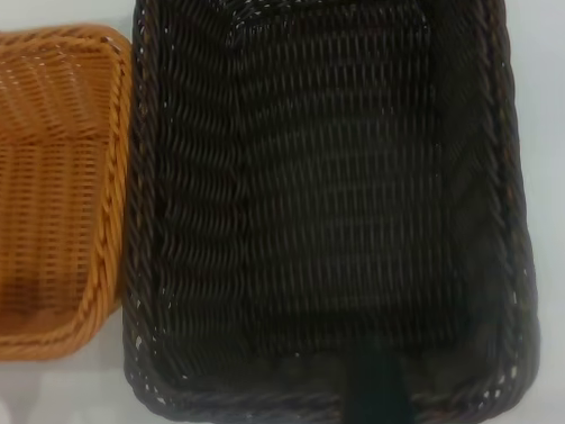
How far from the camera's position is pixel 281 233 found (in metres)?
0.414

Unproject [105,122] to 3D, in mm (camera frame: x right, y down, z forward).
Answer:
(-119, -60, 452)

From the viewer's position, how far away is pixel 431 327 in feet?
1.253

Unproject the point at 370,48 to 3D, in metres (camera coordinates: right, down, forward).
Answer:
(0.055, -0.103, 0.436)

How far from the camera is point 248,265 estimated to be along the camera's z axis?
413 millimetres

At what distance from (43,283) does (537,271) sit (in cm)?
30.5

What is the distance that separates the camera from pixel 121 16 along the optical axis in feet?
1.616

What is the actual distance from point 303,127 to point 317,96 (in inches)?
0.90

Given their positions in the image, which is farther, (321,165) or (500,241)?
(321,165)

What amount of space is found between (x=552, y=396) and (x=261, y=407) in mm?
165

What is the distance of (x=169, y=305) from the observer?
1.180 ft

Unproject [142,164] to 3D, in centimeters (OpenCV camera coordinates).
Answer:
(-7.3, -2.5, 35.4)

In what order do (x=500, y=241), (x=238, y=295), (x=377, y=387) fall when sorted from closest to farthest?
1. (x=377, y=387)
2. (x=500, y=241)
3. (x=238, y=295)

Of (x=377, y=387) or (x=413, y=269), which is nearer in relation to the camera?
(x=377, y=387)

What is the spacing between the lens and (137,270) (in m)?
0.345

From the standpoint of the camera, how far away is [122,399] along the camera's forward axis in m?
0.417

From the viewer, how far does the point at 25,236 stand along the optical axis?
46.0 cm

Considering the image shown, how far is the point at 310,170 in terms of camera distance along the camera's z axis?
421mm

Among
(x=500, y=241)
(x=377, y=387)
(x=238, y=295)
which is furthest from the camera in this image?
(x=238, y=295)

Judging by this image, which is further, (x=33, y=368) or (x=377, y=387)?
(x=33, y=368)

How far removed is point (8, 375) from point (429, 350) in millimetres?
265

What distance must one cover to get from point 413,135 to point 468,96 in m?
0.079

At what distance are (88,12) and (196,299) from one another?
9.79 inches
